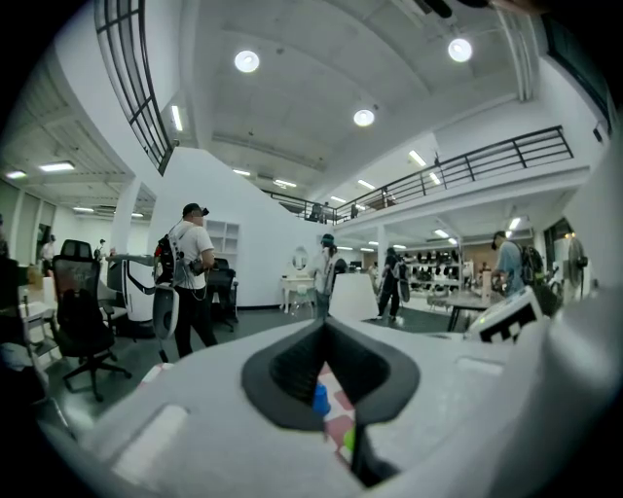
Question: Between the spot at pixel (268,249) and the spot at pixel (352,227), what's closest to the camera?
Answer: That's the spot at pixel (268,249).

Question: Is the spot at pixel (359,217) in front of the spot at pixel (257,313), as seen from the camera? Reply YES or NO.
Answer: NO

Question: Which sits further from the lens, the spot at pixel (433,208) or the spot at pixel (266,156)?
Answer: The spot at pixel (266,156) is further.

